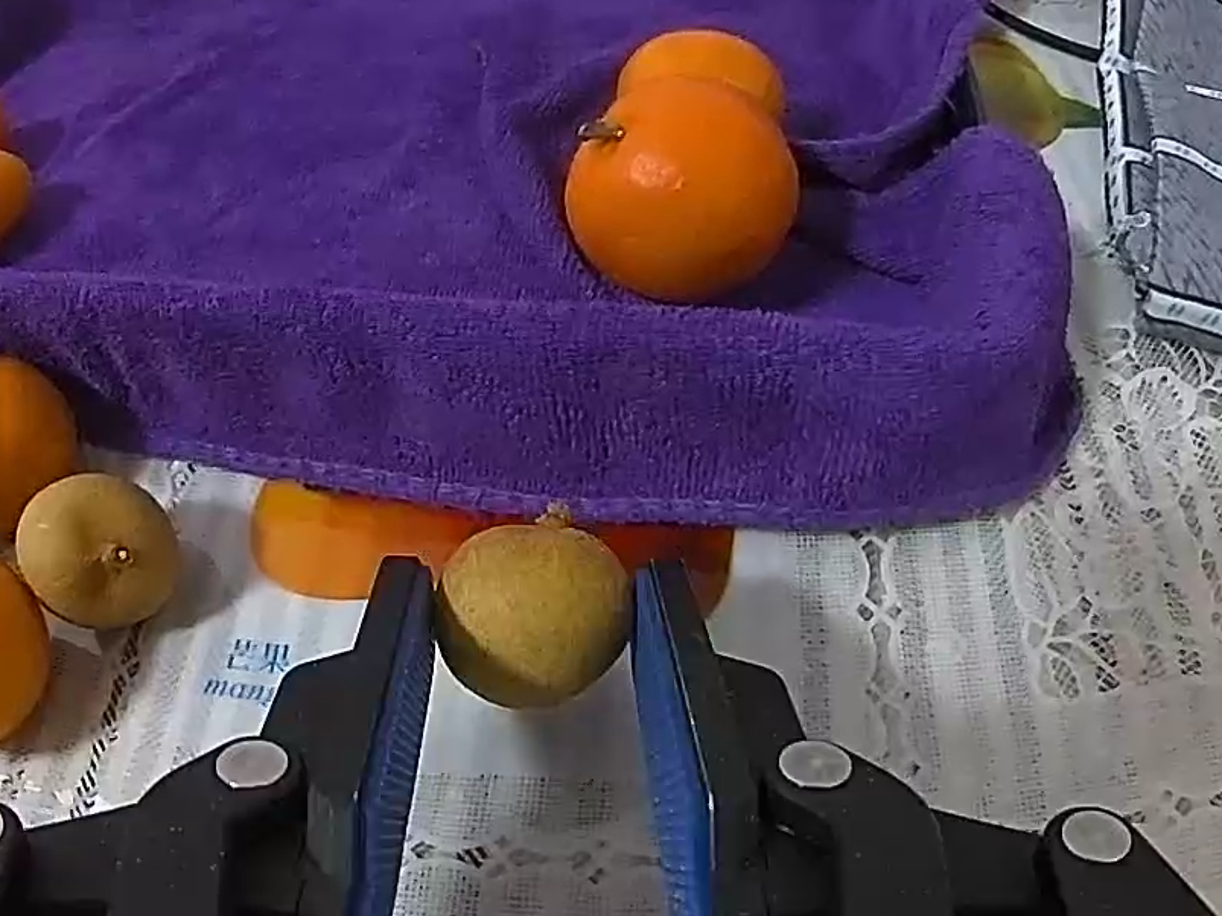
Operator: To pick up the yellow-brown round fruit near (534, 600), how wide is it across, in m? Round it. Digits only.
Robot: 0.02
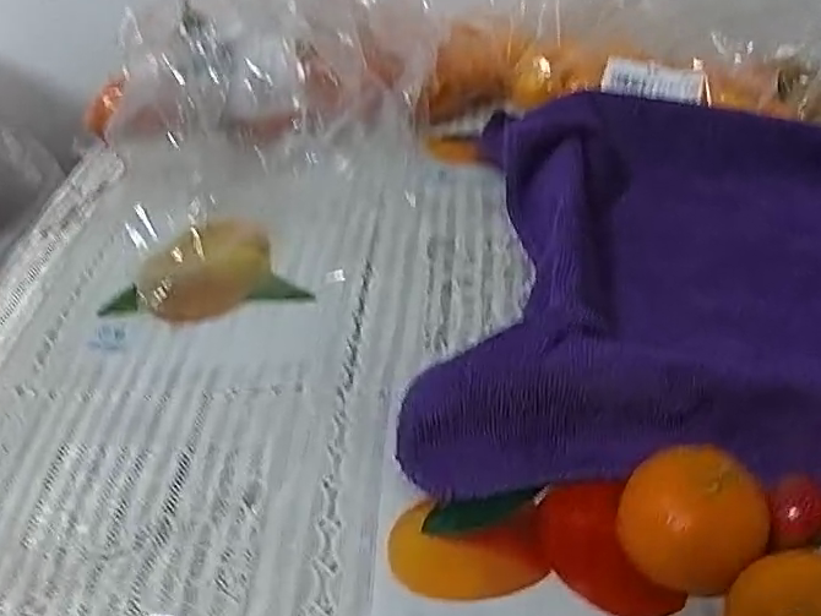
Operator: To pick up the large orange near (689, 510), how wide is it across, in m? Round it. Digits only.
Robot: 0.04
